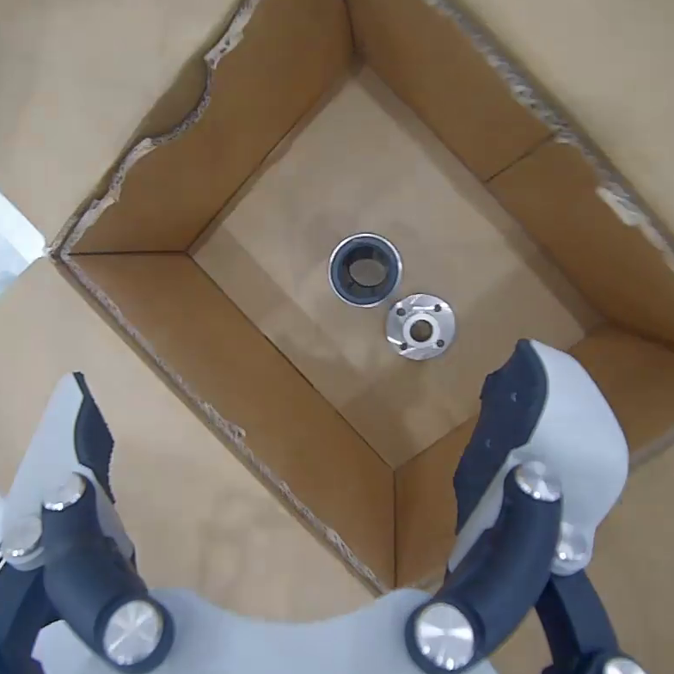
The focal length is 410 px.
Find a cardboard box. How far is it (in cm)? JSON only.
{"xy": [199, 101], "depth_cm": 22.2}
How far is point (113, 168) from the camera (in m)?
0.218
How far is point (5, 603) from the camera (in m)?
0.073
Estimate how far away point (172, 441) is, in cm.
24.0
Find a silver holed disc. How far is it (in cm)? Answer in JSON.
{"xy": [420, 327], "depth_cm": 34.9}
